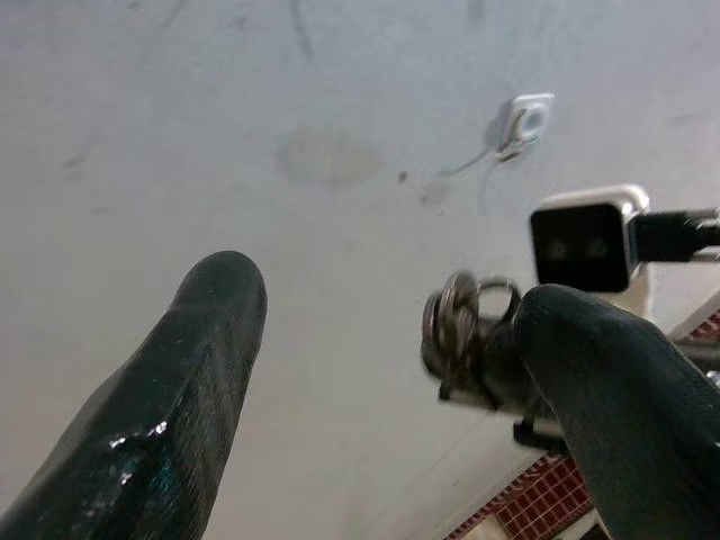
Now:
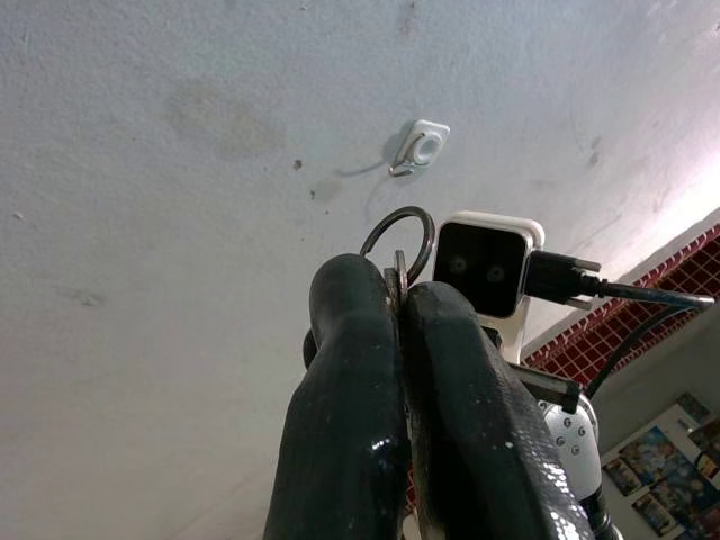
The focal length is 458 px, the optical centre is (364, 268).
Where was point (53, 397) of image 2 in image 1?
[240, 422]
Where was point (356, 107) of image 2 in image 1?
[447, 106]
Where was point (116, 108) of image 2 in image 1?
[236, 175]
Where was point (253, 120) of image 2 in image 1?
[352, 149]
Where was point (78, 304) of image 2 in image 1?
hidden
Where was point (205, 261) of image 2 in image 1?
[338, 285]
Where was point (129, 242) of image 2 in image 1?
[271, 282]
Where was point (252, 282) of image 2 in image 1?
[384, 295]
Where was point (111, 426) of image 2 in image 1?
[290, 441]
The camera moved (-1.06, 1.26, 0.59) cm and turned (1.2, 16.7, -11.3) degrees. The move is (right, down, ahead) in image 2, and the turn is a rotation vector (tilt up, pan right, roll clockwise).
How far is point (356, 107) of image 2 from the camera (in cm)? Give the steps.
Same point in image 1: (447, 106)
Lens distortion: small
Corrected for the turn = (447, 106) rotated by (-1.2, -16.7, 11.3) degrees = (342, 126)
Shift in y = 126 − 107 = 19 px
Pixels from centre = 126 − 268 = -142 px
Depth = (focal length × move down − pixels from centre × move ahead) / shift = (458 × 1.26 − (-142) × 0.59) / 19 = (577.08 − (-83.78)) / 19 = 660.86 / 19 = 34.8 cm
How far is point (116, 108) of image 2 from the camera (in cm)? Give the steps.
Same point in image 1: (236, 175)
Lens distortion: small
Corrected for the turn = (236, 175) rotated by (-1.2, -16.7, 11.3) degrees = (100, 133)
Shift in y = 133 − 108 = 25 px
Pixels from centre = 133 − 268 = -135 px
Depth = (focal length × move down − pixels from centre × move ahead) / shift = (458 × 1.26 − (-135) × 0.59) / 25 = (577.08 − (-79.65)) / 25 = 656.73 / 25 = 26.3 cm
